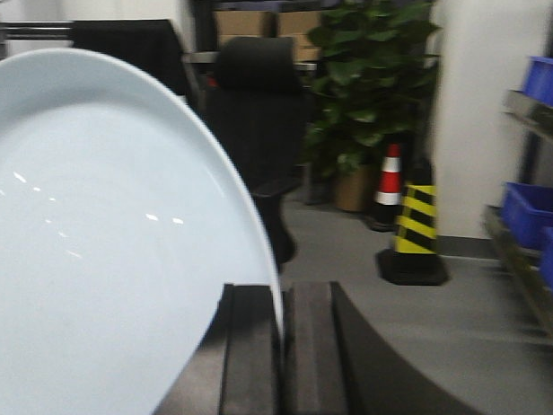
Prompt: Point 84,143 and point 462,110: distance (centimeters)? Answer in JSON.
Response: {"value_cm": 208.4}

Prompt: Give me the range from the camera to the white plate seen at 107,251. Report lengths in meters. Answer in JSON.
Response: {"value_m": 0.156}

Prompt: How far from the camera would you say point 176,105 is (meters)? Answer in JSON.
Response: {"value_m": 0.134}

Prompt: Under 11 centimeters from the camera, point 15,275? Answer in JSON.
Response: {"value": false}

